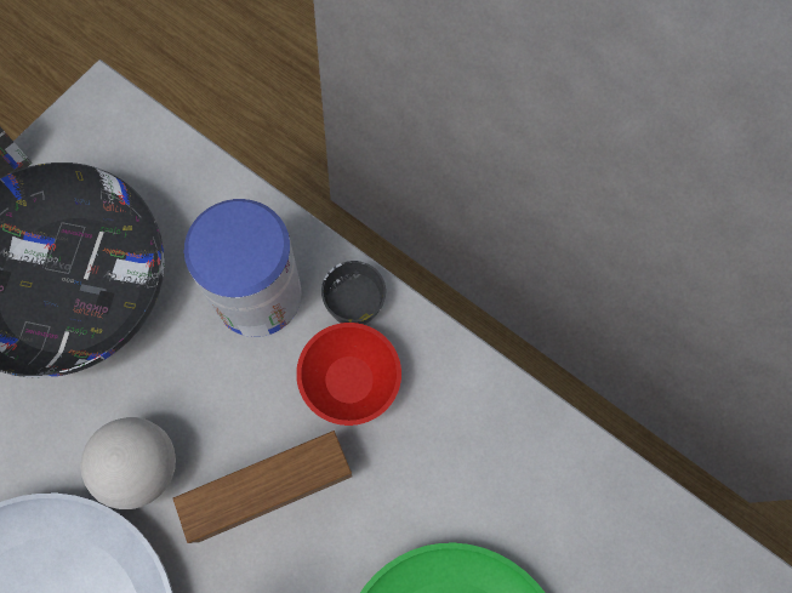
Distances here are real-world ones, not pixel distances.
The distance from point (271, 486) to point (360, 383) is 4.4 in.
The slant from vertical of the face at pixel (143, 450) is 54°.
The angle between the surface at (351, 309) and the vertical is 90°.
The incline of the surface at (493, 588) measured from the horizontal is 16°.
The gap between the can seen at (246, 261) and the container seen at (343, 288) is 0.7 in.
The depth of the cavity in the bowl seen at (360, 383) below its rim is 1.0 in.
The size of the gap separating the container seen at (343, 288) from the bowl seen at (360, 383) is 0.2 in.
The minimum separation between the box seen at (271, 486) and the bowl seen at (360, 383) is 0.2 in.
